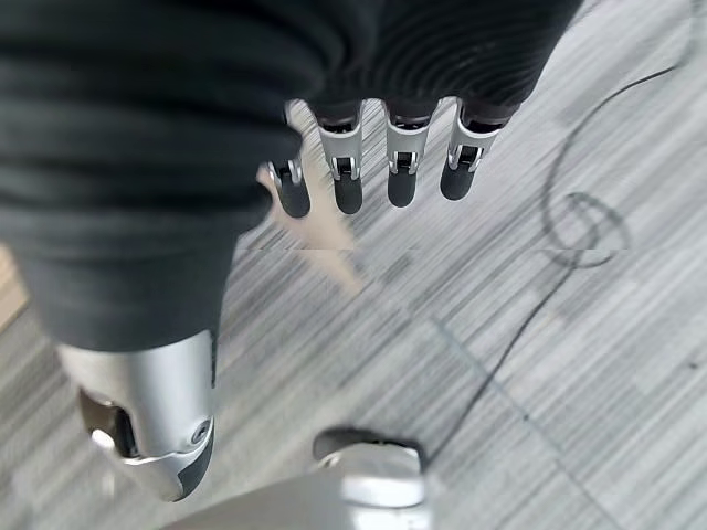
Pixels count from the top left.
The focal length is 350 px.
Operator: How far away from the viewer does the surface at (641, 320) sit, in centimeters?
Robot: 55.7 centimeters
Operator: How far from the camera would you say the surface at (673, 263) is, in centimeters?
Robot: 55.6 centimeters
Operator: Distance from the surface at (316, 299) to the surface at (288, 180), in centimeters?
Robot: 45.1 centimeters
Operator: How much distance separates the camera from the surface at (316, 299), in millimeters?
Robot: 599 millimeters
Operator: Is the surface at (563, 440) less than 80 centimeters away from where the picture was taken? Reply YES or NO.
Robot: YES
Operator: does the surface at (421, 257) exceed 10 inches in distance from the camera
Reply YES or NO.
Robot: YES
